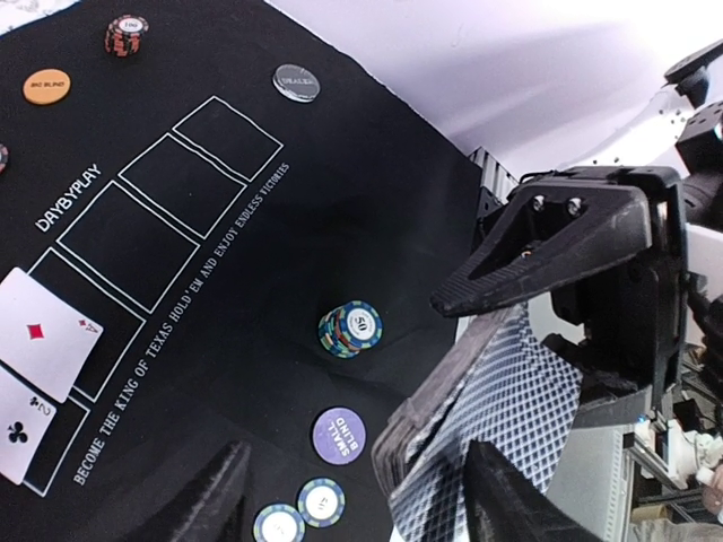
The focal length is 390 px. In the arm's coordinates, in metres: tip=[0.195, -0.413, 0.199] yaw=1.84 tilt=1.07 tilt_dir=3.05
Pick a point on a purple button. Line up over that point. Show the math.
Purple button: pixel (340, 434)
Going straight down, the gripper lands at: (359, 461)
Offset right in the image ≈ 0.100 m, after correcting for the viewing angle (in raw pixels, the point is left of the landing spot)
Offset up in the image ≈ 0.025 m
Image right, in the arm's axes = (cos(yaw), sin(yaw)) = (cos(1.84), sin(1.84)) = (-0.266, 0.964)
Image up, in the arm's axes = (-sin(yaw), cos(yaw)) = (-0.964, -0.266)
Move = offset right × image right + offset up × image up = 0.100 × (-0.266, 0.964) + 0.025 × (-0.964, -0.266) = (-0.051, 0.090) m
Target = tip + move = (0.195, -0.413) + (-0.051, 0.090) = (0.144, -0.323) m
Length of the move = √((-0.051)² + 0.090²) = 0.103 m
Lined up to begin with (within 0.02 m)? 0.103 ≥ 0.02, so no
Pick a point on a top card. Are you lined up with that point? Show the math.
Top card: pixel (49, 339)
Going straight down, the gripper lands at: (359, 461)
Offset right in the image ≈ -0.127 m
Offset up in the image ≈ 0.055 m
Image right, in the arm's axes = (cos(yaw), sin(yaw)) = (cos(1.84), sin(1.84)) = (-0.266, 0.964)
Image up, in the arm's axes = (-sin(yaw), cos(yaw)) = (-0.964, -0.266)
Move = offset right × image right + offset up × image up = -0.127 × (-0.266, 0.964) + 0.055 × (-0.964, -0.266) = (-0.019, -0.137) m
Target = tip + move = (0.195, -0.413) + (-0.019, -0.137) = (0.176, -0.550) m
Length of the move = √((-0.019)² + (-0.137)²) = 0.138 m
Lined up (within 0.02 m)? 0.138 ≥ 0.02, so no
